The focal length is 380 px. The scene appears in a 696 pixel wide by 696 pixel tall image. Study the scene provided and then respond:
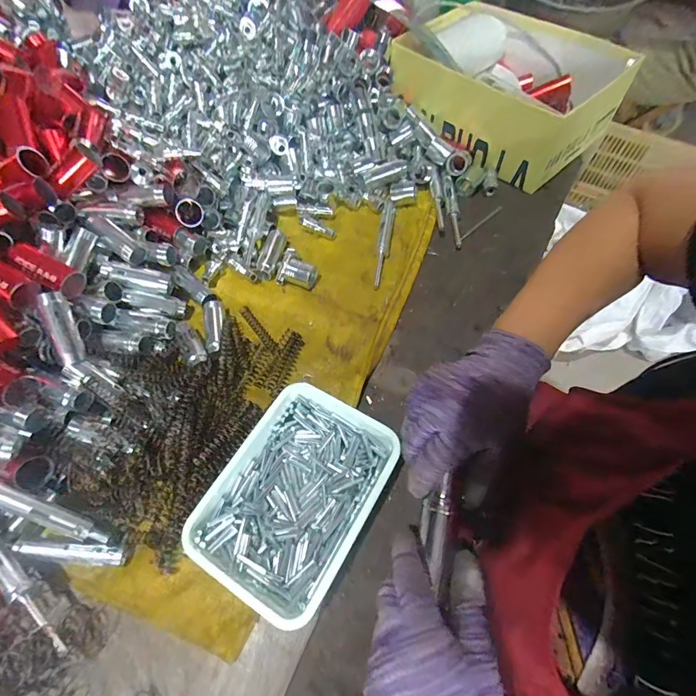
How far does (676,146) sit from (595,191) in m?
0.246

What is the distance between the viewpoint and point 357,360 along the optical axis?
1.411 feet

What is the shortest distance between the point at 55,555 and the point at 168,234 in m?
0.353

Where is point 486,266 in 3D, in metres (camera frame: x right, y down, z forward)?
(0.179, -0.105, 0.495)

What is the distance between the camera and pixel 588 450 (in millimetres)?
247

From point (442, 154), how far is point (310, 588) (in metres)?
0.561

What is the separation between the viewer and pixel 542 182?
0.561 metres

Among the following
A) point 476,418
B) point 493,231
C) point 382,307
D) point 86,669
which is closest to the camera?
point 476,418

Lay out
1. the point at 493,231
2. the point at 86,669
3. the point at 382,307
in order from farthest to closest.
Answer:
the point at 493,231 → the point at 382,307 → the point at 86,669

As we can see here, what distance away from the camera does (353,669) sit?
0.296 m

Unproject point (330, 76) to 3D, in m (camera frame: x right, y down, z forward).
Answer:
(-0.024, -0.377, 0.534)

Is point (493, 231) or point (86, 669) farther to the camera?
point (493, 231)

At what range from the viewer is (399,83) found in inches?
22.28

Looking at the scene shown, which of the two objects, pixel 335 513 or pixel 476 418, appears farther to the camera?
pixel 335 513

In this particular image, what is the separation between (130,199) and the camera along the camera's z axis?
457mm

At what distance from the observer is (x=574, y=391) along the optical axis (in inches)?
10.98

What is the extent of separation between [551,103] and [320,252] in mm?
446

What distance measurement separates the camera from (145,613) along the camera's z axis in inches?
12.30

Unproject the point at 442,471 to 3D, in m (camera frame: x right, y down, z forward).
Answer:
(0.067, 0.086, 0.267)

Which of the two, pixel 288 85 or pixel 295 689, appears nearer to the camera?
pixel 295 689

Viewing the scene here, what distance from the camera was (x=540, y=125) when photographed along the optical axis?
1.574ft

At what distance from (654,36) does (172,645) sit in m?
1.438

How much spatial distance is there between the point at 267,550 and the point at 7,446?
24.0cm
